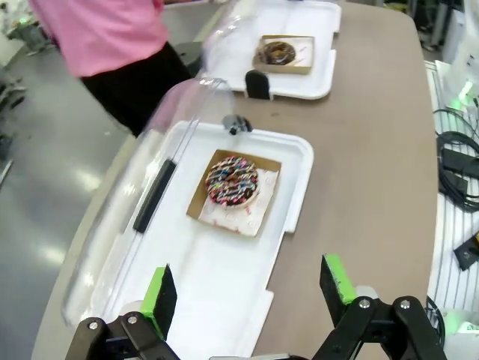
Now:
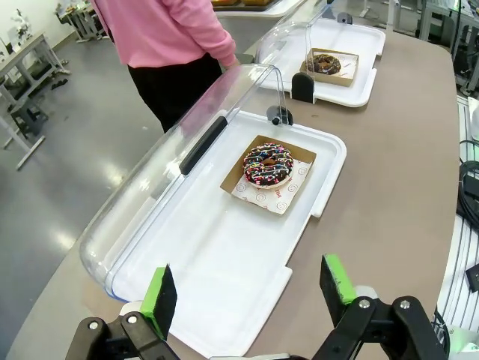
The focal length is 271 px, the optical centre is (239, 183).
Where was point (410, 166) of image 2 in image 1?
[383, 157]
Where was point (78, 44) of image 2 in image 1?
[29, 57]
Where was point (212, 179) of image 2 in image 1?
[178, 204]
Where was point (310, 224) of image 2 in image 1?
[285, 240]
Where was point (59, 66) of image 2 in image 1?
[13, 84]
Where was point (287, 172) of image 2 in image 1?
[253, 189]
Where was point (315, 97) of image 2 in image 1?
[272, 93]
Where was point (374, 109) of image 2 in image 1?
[338, 95]
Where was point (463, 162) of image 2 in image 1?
[439, 134]
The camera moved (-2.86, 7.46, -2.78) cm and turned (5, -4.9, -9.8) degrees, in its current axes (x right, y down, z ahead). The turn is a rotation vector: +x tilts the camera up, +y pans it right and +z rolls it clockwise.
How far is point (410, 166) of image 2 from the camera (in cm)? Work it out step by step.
In image 1: (383, 157)
Lens distortion: too large to triangulate
Depth ≈ 47.1 cm
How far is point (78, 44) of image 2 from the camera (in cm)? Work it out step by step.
In image 1: (29, 57)
Lens distortion: too large to triangulate
Depth ≈ 426.9 cm
